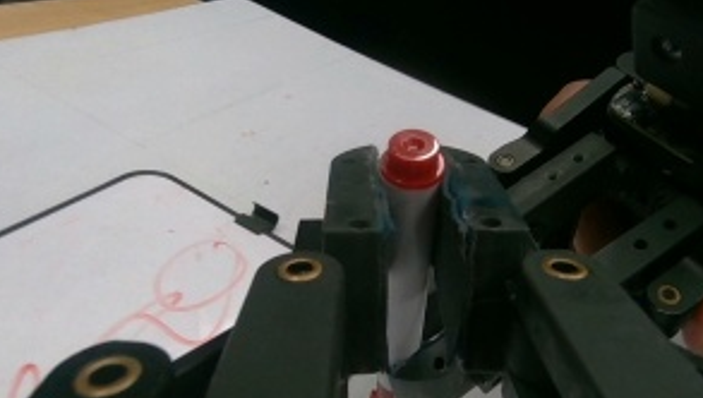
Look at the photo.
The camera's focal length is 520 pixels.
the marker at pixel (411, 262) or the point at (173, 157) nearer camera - the marker at pixel (411, 262)
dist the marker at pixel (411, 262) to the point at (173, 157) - 0.24 m
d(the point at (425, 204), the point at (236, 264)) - 0.17 m
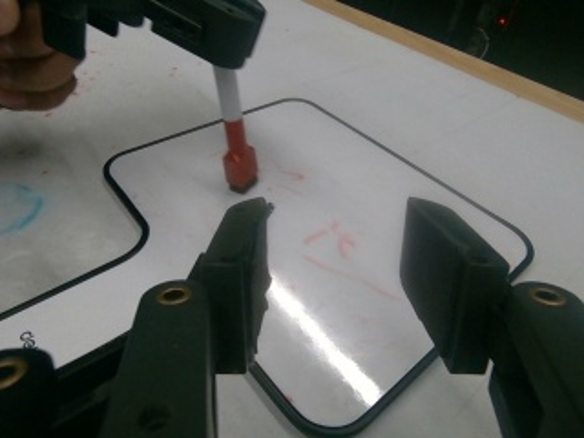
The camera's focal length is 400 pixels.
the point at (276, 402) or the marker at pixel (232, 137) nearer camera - the point at (276, 402)
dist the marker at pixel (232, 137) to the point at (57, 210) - 0.10 m
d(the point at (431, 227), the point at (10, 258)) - 0.19 m
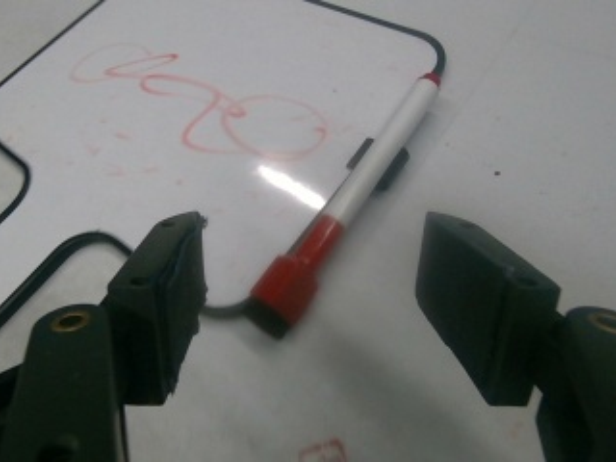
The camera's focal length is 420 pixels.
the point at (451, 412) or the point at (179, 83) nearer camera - the point at (451, 412)
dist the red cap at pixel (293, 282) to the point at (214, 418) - 0.05 m
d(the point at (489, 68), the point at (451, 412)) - 0.14 m
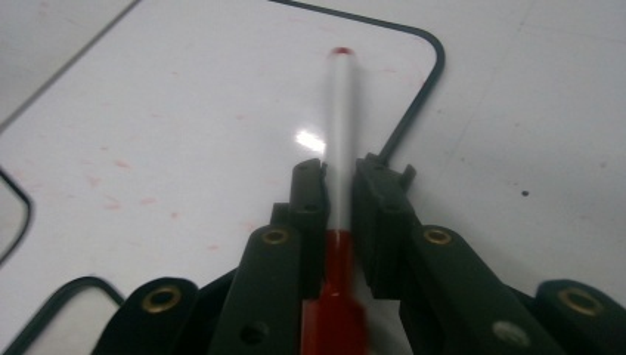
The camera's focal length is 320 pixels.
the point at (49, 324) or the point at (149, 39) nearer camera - the point at (49, 324)
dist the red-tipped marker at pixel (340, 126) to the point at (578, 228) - 0.08 m
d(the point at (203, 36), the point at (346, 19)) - 0.08 m
